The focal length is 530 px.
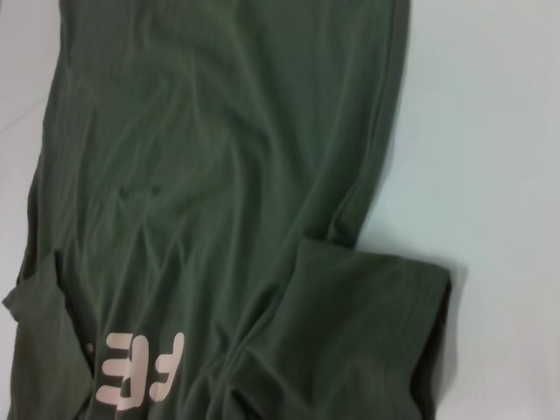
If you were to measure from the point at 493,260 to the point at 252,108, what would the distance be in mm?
202

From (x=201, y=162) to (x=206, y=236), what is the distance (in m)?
0.061

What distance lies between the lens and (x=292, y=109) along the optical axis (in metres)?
0.341

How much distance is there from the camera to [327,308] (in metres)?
0.274

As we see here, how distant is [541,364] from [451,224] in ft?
0.232

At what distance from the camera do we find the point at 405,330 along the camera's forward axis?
250 millimetres

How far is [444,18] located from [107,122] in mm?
371

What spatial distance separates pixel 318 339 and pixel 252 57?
0.212 meters

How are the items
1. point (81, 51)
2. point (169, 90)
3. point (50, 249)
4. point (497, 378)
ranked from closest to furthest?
1. point (497, 378)
2. point (169, 90)
3. point (50, 249)
4. point (81, 51)

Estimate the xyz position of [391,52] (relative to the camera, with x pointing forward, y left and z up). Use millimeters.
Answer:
(297, -59, 89)

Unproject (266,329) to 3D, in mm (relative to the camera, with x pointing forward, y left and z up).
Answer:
(297, 11, -66)

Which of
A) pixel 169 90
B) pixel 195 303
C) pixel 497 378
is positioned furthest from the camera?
pixel 169 90

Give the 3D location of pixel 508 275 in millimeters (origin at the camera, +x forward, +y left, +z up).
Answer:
(228, -95, -27)

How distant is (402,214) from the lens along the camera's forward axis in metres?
0.270

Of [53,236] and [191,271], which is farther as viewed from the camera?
[53,236]

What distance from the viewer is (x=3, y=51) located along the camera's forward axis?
2.984 feet

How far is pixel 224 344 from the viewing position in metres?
0.335

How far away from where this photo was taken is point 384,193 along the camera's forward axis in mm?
281

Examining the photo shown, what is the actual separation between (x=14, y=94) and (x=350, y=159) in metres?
0.686

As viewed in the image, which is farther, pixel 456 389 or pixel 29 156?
pixel 29 156

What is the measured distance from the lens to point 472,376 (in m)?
0.229

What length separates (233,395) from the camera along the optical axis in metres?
0.313

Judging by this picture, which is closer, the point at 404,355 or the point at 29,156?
the point at 404,355
